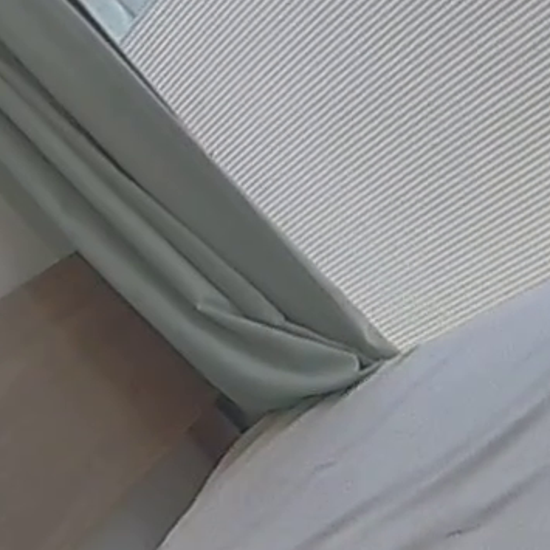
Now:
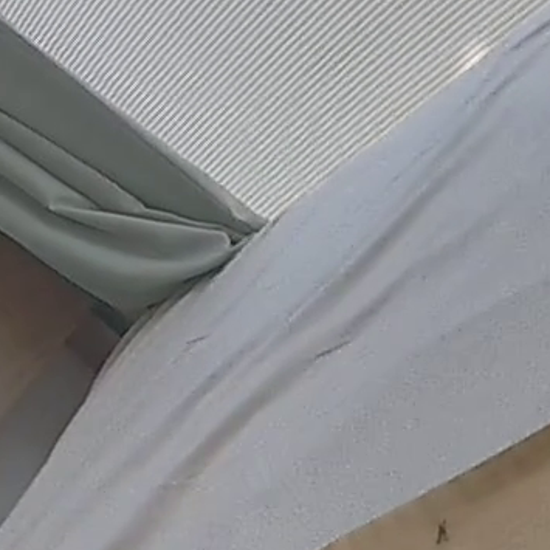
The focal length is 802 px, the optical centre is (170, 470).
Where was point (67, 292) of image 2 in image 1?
[198, 385]
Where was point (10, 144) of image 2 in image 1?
[167, 241]
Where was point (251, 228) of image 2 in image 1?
[381, 356]
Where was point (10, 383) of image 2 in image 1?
[133, 463]
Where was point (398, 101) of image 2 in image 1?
[538, 259]
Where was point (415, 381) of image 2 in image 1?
out of view
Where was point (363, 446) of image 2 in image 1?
out of view
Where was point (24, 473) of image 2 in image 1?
out of view
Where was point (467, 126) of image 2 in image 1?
out of view
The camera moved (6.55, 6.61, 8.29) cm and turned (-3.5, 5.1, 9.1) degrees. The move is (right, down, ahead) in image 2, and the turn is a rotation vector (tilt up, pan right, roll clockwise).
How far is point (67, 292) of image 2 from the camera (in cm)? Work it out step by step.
Same point in image 1: (198, 385)
Lens distortion: small
Without the rotation = (198, 385) rotated by (3.5, -5.1, -9.1) degrees = (109, 337)
Shift in y = 337 - 292 = 45 px
Pixels from centre = 337 - 470 = -133 px
Depth = (focal length × move down - pixels from centre × move ahead) / shift = (802 × 6.61 - (-133) × 8.29) / 45 = (5301.22 - (-1102.57)) / 45 = 6403.79 / 45 = 142.3 cm
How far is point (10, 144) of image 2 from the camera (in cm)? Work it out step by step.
Same point in image 1: (167, 241)
Lens distortion: too large to triangulate
Estimated depth ≈ 121.0 cm
